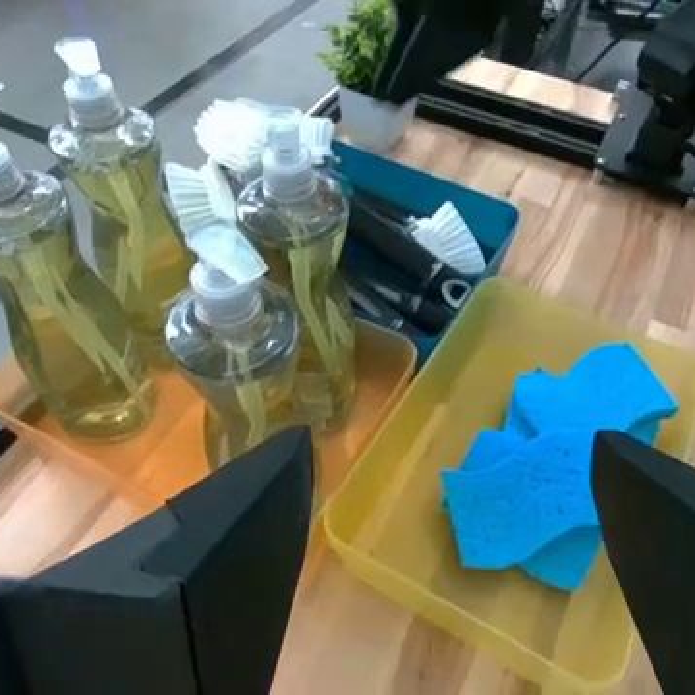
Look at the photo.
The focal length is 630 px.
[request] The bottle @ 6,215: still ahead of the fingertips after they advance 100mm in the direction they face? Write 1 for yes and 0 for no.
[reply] 1
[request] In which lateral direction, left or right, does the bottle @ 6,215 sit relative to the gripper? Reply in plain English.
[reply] The bottle @ 6,215 lies to the gripper's left.
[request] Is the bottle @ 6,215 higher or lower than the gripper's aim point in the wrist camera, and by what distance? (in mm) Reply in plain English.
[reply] The vertical component of the bottle @ 6,215's offset from the gripper axis, in the wrist image, is 11mm up.
